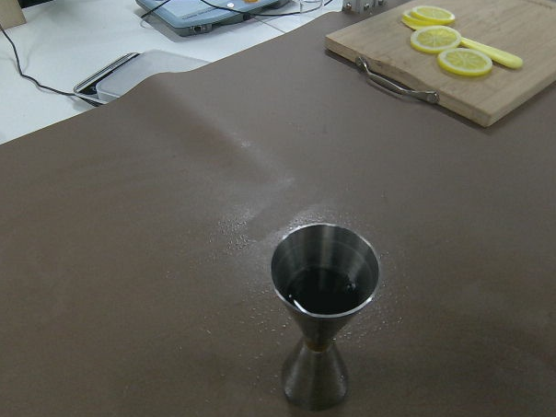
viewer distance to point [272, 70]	53 cm.
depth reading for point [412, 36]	53 cm.
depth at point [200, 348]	28 cm.
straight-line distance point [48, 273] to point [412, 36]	48 cm.
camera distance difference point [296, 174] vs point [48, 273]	7 cm.
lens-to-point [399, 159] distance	41 cm.
